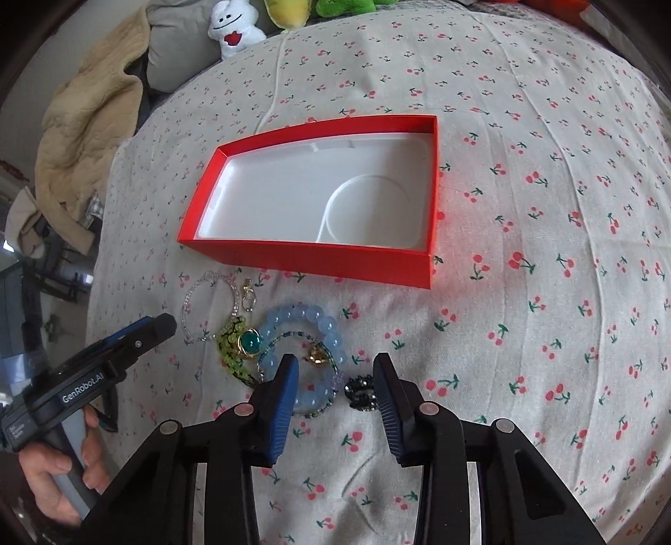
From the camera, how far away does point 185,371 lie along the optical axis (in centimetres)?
19.8

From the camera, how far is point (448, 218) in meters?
0.16

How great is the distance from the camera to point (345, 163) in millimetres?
150

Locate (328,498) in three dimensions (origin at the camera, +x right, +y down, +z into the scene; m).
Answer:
(-0.005, 0.132, 0.129)

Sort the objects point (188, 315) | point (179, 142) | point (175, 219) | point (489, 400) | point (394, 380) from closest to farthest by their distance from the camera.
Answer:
point (394, 380), point (489, 400), point (188, 315), point (175, 219), point (179, 142)

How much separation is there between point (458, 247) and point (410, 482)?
148mm

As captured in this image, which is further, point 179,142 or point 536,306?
point 179,142

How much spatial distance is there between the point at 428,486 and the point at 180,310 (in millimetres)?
241

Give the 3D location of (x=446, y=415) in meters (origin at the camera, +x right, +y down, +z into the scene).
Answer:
(0.035, 0.039, 0.072)

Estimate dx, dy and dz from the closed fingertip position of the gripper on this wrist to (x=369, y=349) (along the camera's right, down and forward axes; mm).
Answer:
(19, -3, 25)

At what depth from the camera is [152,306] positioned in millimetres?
232

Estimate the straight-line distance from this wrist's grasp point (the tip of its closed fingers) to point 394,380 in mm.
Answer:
41

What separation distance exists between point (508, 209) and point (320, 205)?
0.417 feet

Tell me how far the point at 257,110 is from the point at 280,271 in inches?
9.26

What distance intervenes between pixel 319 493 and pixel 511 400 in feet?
0.43

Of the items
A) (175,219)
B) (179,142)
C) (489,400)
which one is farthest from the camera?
(179,142)

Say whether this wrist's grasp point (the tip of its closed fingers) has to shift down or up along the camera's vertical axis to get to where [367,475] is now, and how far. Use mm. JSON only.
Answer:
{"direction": "down", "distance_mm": 74}

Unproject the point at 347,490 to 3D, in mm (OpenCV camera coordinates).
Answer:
(7, 123, 129)

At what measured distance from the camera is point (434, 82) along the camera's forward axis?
0.18 metres

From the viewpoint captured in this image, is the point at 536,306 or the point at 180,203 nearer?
the point at 536,306

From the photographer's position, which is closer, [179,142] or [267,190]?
[267,190]

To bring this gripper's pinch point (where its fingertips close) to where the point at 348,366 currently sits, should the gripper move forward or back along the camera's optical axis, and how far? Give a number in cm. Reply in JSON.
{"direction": "forward", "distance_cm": 2.6}

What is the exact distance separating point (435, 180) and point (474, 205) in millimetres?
63

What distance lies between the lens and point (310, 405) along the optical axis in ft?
0.51

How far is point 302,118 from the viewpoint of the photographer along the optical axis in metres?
0.21

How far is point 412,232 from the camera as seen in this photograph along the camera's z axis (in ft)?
0.40

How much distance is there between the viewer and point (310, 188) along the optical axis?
158 mm
